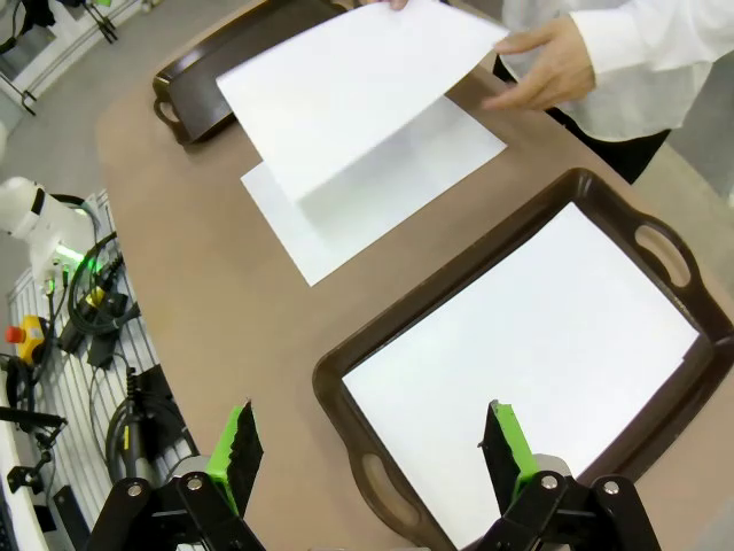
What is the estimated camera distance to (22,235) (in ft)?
2.019

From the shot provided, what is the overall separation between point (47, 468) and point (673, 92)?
4.200 ft

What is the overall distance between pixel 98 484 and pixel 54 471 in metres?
0.146

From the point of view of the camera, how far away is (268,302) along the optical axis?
473 mm

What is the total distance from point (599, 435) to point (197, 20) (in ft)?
10.810

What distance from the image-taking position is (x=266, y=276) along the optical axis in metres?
0.487

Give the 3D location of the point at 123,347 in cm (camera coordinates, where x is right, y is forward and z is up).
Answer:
(-45.9, 67.5, -11.7)

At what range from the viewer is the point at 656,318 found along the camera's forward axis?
14.15 inches

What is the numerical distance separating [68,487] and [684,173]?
2.199 meters

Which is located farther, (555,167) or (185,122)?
(185,122)

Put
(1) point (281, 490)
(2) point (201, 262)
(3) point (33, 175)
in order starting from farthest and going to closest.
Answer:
(3) point (33, 175) → (2) point (201, 262) → (1) point (281, 490)

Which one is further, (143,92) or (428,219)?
(143,92)

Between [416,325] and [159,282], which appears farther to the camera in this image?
[159,282]

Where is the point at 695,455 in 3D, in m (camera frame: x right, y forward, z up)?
(0.338, 0.305, -0.176)

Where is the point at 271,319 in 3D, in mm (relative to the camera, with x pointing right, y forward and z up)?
(-112, 464, -40)

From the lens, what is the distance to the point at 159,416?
0.597 metres

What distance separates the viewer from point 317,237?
1.605 feet

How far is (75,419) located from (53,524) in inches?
9.64

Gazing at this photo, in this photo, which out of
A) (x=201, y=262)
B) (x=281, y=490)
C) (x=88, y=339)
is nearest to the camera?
(x=281, y=490)

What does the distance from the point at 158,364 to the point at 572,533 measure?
2.267 ft

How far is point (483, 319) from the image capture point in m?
0.405

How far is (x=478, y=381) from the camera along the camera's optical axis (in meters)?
0.384

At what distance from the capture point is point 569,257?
0.405 meters
